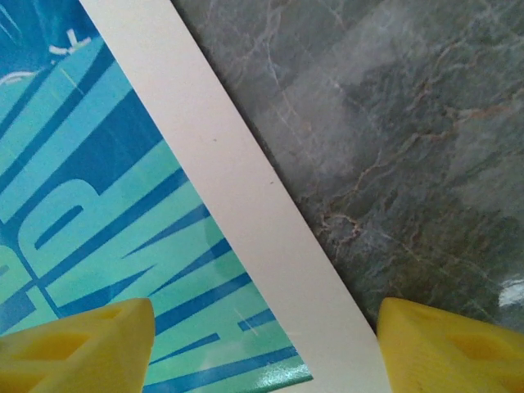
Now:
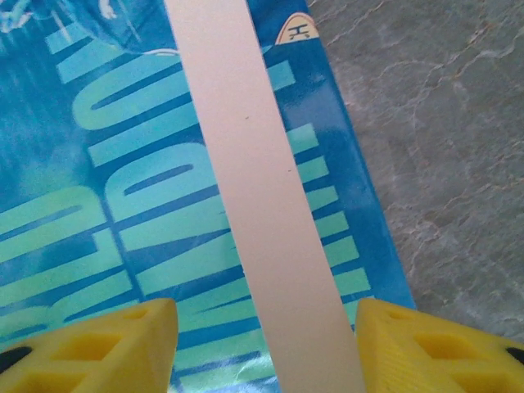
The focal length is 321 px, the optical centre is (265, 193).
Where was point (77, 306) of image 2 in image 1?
hidden
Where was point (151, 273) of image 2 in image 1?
hidden
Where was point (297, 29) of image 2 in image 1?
out of view
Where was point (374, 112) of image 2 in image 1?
[216, 74]
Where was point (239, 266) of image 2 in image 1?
hidden
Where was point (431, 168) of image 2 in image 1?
[317, 133]
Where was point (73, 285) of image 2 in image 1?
hidden
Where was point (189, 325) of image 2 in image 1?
hidden
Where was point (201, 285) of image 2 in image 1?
hidden
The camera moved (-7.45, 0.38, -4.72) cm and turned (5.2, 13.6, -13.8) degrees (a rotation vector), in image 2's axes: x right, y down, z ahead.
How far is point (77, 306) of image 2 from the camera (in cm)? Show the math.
Match in image 1: hidden, so can't triangulate
Estimated depth ≈ 16.6 cm
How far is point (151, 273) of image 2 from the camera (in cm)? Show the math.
Match in image 1: hidden, so can't triangulate
Estimated depth ≈ 15.8 cm
